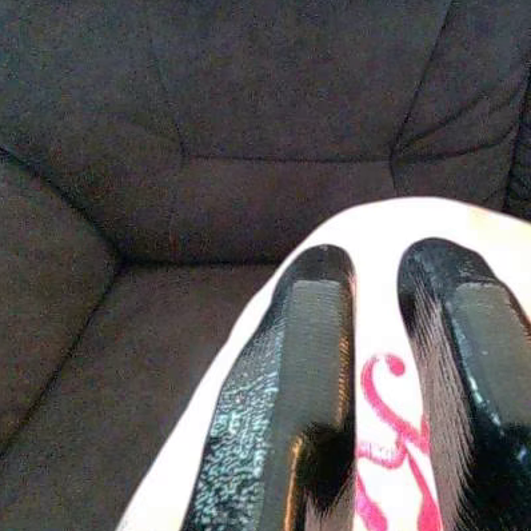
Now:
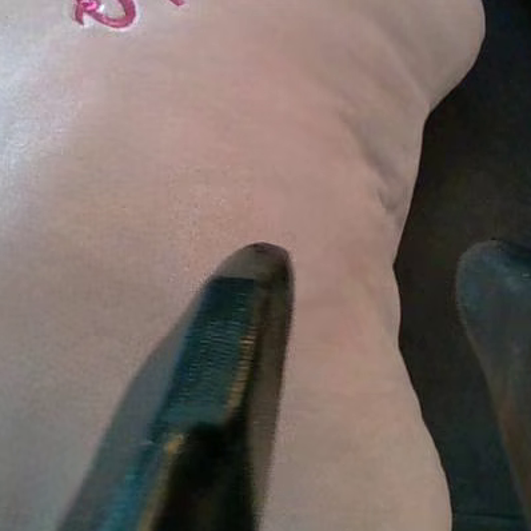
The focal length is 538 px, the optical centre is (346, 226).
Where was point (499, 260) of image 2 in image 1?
on the gripper
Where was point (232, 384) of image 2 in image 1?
on the gripper
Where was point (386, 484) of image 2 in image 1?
out of view
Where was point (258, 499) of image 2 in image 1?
on the gripper
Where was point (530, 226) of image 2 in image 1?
out of view
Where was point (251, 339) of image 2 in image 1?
on the gripper
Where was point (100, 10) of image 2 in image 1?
out of view
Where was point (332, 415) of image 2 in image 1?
out of view
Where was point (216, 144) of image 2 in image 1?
out of view
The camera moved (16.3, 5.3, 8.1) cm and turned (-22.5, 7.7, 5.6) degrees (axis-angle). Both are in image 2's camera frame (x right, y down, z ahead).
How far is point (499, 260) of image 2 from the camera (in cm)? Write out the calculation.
Match in image 1: it moves with the camera, so can't triangulate
Estimated depth ≈ 9.0 cm
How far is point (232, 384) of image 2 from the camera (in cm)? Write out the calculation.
Match in image 1: it moves with the camera, so can't triangulate
Estimated depth ≈ 6.1 cm
